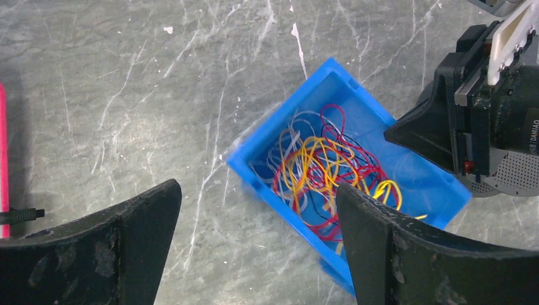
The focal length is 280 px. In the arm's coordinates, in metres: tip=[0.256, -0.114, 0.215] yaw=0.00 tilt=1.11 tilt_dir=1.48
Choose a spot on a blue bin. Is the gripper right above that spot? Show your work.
Blue bin: pixel (436, 196)
Spot straight below the gripper: (235, 201)
Gap right in the picture ≈ 0.223 m
Gap up in the picture ≈ 0.005 m
Picture right, in the arm's axes = (cos(yaw), sin(yaw)) = (cos(0.00), sin(0.00)) = (1.000, 0.000)
Picture up, in the arm's axes = (-sin(yaw), cos(yaw)) = (0.000, 1.000)
Move = gap right · picture right + gap up · picture up = 0.223 · (1.000, 0.000) + 0.005 · (0.000, 1.000) = (0.223, 0.005) m
Target = tip + move = (0.256, -0.114) + (0.223, 0.005) = (0.479, -0.109) m
Length of the move = √(0.223² + 0.005²) = 0.223 m
Lined up (within 0.02 m)? 0.223 ≥ 0.02, so no
